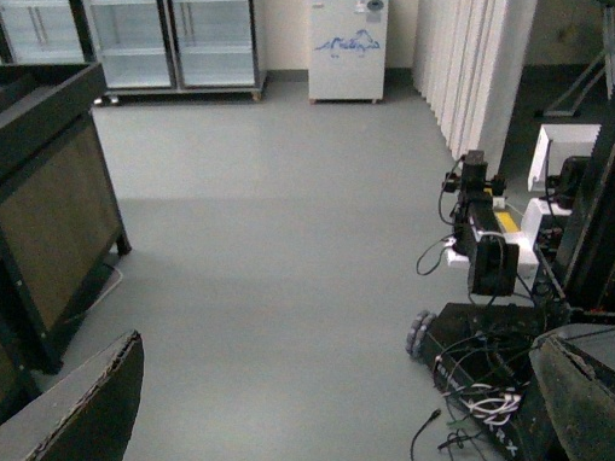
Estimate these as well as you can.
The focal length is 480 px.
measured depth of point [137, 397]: 9.5 cm
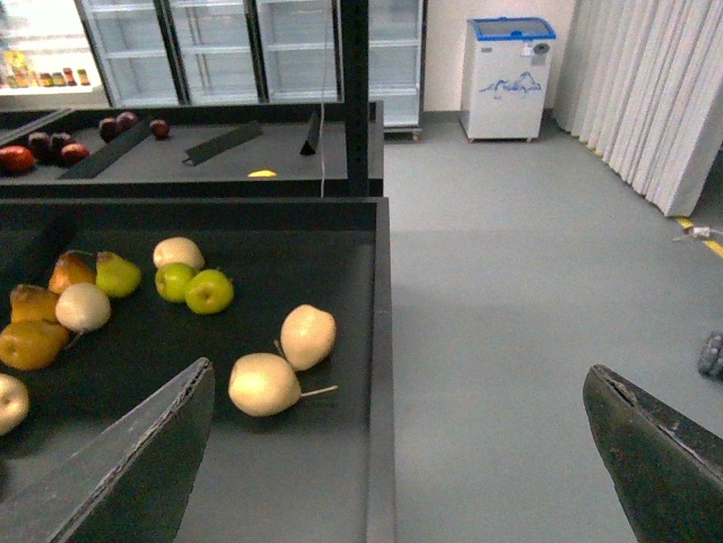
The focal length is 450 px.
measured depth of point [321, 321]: 66.7 cm
